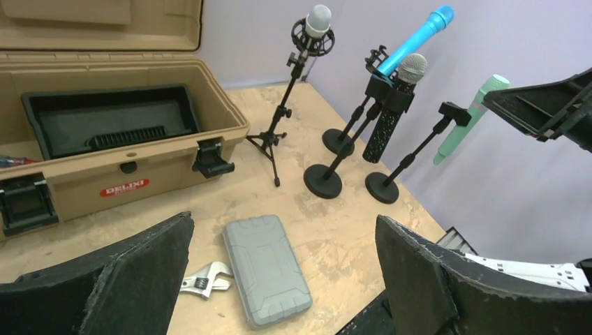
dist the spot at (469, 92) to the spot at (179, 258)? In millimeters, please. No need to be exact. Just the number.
851
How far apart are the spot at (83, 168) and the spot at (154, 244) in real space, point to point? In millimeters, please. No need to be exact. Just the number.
382
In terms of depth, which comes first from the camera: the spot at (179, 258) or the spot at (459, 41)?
spot at (179, 258)
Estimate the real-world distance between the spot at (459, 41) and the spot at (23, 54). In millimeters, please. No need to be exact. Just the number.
914
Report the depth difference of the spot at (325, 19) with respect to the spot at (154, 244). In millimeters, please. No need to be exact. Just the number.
479
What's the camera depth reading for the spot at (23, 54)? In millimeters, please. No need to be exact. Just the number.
477
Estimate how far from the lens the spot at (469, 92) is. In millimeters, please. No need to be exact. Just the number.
778
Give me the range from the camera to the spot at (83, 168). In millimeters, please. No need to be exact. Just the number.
400
